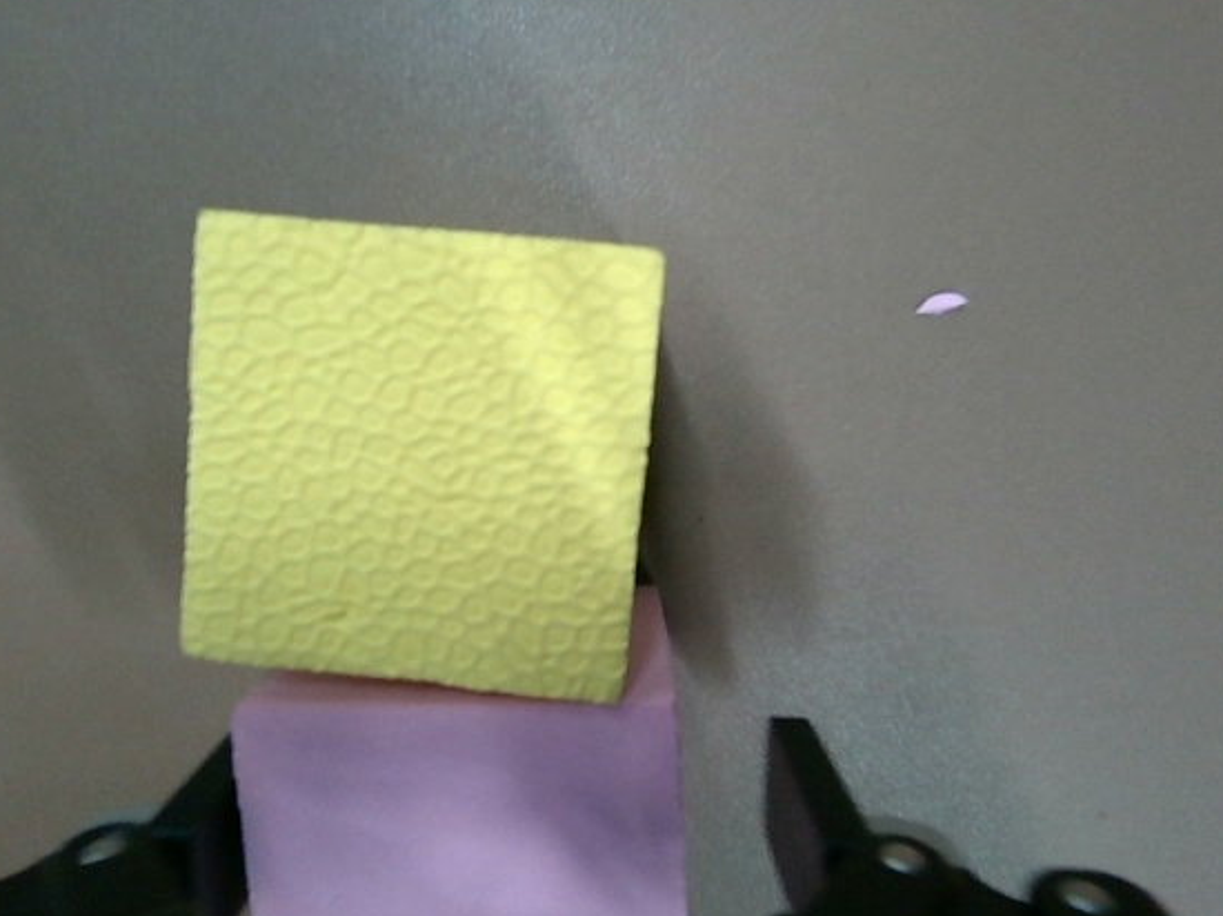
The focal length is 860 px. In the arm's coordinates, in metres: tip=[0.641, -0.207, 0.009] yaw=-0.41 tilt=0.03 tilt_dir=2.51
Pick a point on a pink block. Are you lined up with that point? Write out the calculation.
Pink block: pixel (459, 819)
Going straight down, the gripper lands at: (531, 764)
Error right in the image ≈ -0.006 m
Error up in the image ≈ 0.013 m (measured in the arm's xy plane; from this camera angle, the point appears below the landing spot)
Image right, in the arm's axes = (cos(yaw), sin(yaw)) = (cos(-0.41), sin(-0.41)) = (0.917, -0.399)
Image up, in the arm's axes = (-sin(yaw), cos(yaw)) = (0.399, 0.917)
Move = error right × image right + error up × image up = -0.006 × (0.917, -0.399) + 0.013 × (0.399, 0.917) = (0.000, 0.014) m
New position = tip + move = (0.641, -0.207) + (0.000, 0.014) = (0.641, -0.193) m
Distance to move = √(0.000² + 0.014²) = 0.014 m
Lined up (within 0.02 m)? 0.014 < 0.02, so yes
